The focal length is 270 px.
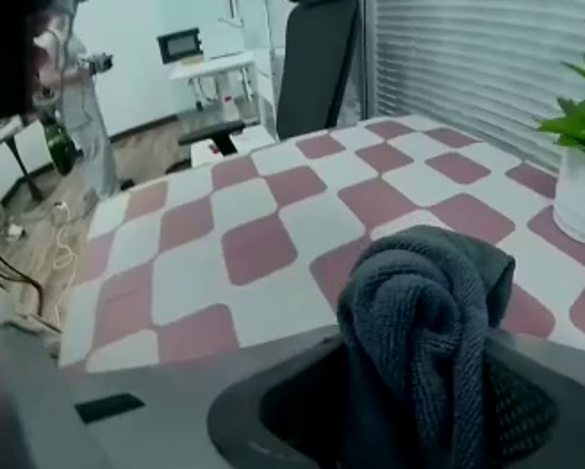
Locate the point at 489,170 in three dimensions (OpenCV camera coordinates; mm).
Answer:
(261, -84, 289)

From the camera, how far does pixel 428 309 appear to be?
0.081 m

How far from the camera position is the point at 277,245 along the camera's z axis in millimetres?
275

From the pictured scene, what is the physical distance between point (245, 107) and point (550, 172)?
10.690ft

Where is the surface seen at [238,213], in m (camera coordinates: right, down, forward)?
(-0.063, -0.024, 0.330)

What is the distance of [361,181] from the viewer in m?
0.330

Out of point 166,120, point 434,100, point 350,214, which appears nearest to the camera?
point 350,214

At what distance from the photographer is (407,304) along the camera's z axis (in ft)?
0.266

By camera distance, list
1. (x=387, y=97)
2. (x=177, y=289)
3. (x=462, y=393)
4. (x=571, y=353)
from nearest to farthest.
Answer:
(x=571, y=353), (x=462, y=393), (x=177, y=289), (x=387, y=97)

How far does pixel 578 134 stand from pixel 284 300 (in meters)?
0.280

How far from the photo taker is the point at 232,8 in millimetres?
2798

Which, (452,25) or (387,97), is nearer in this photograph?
(452,25)

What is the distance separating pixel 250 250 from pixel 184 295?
0.235ft

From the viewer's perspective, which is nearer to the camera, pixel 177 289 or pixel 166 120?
pixel 177 289

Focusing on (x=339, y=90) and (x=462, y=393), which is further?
(x=339, y=90)

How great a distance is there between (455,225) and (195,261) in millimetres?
261

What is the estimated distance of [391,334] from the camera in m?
0.083

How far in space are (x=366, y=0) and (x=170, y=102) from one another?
316.8cm

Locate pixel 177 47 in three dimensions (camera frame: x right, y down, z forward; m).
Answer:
(-1.072, -1.455, 2.030)

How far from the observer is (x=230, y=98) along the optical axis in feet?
4.232

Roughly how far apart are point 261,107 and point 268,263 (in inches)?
54.42

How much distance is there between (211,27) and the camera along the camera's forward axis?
1.739 meters

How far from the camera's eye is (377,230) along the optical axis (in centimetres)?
25.7
